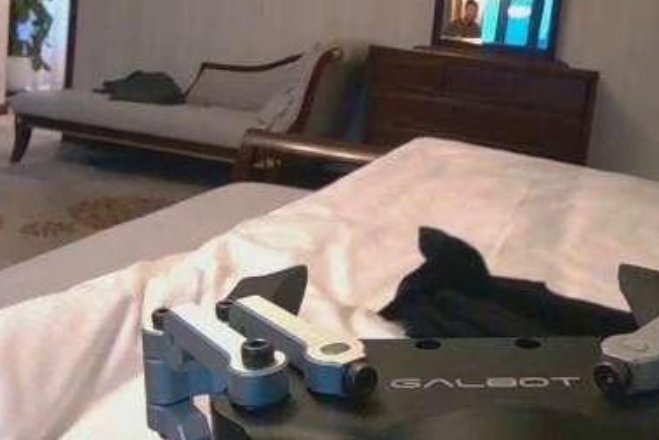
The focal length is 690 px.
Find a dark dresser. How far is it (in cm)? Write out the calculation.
Location: (519, 105)
Endpoints: (366, 93), (592, 113)
Size in pixels = sqrt((592 - 366)**2 + (113 - 93)**2) = 227 px
True size ~ 112.1 cm
Depth = focal length * true size / size in pixels = 690 * 112.1 / 227 = 340.7 cm
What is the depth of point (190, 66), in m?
4.210
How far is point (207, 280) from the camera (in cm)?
76.6
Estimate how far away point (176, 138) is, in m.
3.519
